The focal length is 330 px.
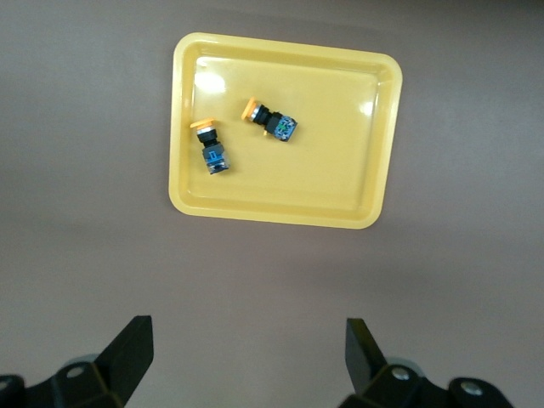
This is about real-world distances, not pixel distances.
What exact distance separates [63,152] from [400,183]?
54.3cm

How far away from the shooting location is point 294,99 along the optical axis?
510 mm

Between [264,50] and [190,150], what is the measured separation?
7.33 inches

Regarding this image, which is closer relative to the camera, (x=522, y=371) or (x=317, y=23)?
(x=317, y=23)

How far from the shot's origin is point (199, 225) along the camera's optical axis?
0.545 meters

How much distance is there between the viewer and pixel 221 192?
1.761 feet

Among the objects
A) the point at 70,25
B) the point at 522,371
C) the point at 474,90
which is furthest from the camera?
the point at 522,371

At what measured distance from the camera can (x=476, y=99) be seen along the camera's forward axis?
1.697 ft

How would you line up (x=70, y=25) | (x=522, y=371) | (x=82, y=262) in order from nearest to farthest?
(x=70, y=25), (x=82, y=262), (x=522, y=371)

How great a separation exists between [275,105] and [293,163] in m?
0.094

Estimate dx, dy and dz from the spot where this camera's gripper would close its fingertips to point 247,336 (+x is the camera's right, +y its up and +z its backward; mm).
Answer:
(-37, -175, -426)

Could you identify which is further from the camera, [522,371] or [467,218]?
[522,371]

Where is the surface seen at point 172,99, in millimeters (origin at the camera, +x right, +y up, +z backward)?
(-150, 155, -480)

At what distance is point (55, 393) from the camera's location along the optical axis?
0.097 metres

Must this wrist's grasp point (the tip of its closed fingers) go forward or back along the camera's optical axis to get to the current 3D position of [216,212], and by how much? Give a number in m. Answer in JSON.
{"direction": "forward", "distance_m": 0.355}

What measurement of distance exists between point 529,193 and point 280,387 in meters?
0.559

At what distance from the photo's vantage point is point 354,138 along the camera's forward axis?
1.721 ft

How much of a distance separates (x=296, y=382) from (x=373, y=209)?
0.358 meters

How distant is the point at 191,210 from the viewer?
20.24 inches

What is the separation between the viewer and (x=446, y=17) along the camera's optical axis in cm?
49.1

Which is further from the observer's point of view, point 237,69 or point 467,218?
point 467,218

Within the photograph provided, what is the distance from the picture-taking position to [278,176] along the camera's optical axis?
1.752 ft

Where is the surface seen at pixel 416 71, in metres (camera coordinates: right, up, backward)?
(0.221, 0.207, -0.506)

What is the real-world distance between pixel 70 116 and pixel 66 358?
426 mm

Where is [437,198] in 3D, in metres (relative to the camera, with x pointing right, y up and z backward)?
(0.274, 0.012, -0.549)

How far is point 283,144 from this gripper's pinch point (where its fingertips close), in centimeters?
39.4

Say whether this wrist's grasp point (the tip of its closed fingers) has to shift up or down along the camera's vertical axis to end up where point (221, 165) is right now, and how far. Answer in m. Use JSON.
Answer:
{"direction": "up", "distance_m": 0.120}
